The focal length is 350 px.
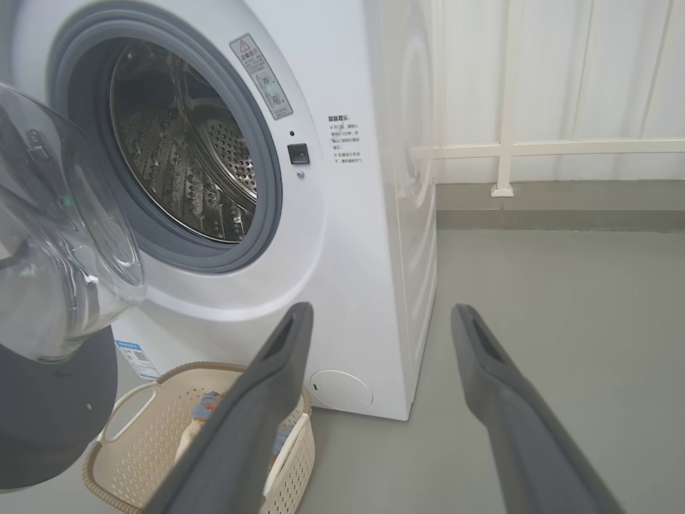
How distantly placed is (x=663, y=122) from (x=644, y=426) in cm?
97.1

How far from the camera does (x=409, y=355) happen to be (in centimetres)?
56.1

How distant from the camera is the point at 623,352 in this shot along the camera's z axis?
64.0 cm

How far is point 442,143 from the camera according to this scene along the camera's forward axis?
49.14 inches

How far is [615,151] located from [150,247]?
4.311ft

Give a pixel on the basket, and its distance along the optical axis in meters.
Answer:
(129, 400), 0.559 meters

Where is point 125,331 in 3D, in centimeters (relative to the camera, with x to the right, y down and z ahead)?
(-41.9, 14.5, 70.3)

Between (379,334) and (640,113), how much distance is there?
1144 mm

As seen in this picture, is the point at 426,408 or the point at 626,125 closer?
the point at 426,408

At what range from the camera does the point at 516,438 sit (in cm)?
6.2

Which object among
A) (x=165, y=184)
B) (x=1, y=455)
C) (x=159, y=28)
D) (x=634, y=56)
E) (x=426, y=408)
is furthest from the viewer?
(x=634, y=56)

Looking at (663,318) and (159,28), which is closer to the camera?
(159,28)

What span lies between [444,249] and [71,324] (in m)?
0.967

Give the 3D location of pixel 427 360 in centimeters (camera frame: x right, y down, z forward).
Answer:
(17.6, 21.6, 71.4)

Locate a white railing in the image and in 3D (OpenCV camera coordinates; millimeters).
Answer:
(592, 145), at (809, -362, 1098)

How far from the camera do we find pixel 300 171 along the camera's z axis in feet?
1.387

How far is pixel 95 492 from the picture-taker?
1.444 feet

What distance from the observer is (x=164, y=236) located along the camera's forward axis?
597 millimetres

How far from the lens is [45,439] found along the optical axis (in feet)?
0.882
